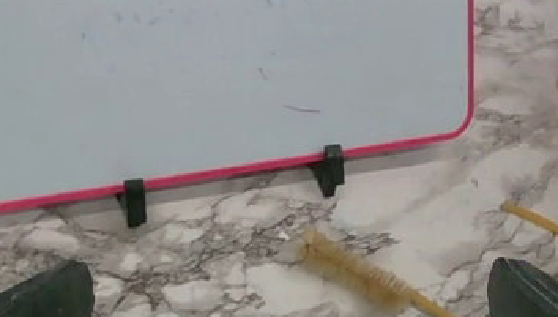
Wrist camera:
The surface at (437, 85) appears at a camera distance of 54.7 cm.
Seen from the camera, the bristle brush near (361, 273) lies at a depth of 48.1 cm.
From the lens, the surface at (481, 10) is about 73.0 cm away.
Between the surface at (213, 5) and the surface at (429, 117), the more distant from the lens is the surface at (429, 117).
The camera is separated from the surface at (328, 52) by 50.9 cm.
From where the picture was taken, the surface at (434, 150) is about 59.3 cm away.
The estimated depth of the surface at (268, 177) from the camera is 53.8 cm.
